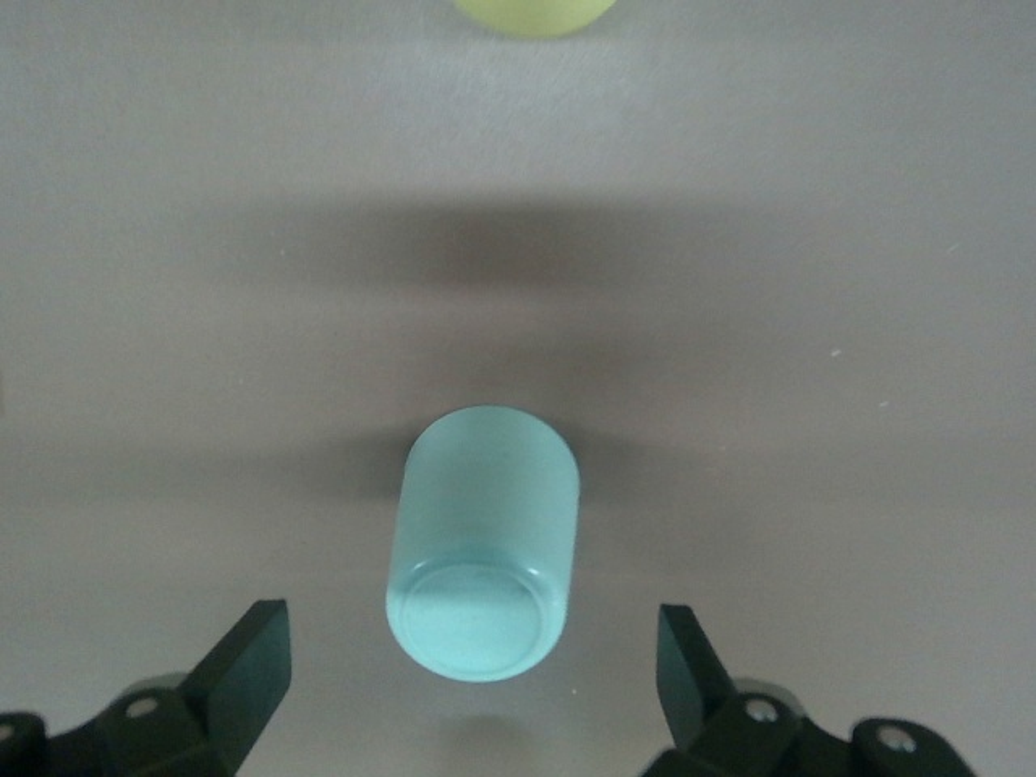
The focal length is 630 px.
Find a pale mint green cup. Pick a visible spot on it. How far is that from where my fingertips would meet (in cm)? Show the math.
Where the fingertips would meet: pixel (480, 619), depth: about 16.4 cm
Pale mint green cup: pixel (483, 546), depth: about 18.8 cm
Ahead = object depth - fingertip depth = 18.8 - 16.4 = 2.4 cm
Right of the fingertips: about -0.1 cm
Down from the fingertips: about -1.3 cm
Total distance = sqrt(ahead^2 + right^2 + down^2) = sqrt(2.4^2 + (-0.1)^2 + (-1.3)^2) = 2.7 cm
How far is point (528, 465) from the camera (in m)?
0.229
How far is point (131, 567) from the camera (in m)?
0.287
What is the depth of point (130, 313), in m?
0.244
